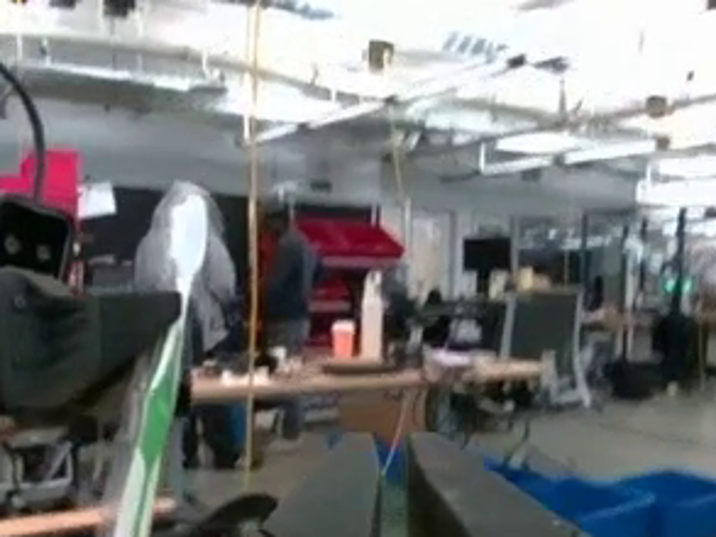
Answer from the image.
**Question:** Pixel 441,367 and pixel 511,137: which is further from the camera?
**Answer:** pixel 511,137

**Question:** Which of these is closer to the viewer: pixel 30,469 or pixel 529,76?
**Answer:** pixel 30,469

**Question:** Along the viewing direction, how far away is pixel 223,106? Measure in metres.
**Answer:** 5.25 metres

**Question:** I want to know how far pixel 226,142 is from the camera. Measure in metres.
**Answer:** 5.31 metres

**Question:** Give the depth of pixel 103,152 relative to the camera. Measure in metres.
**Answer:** 5.05 metres

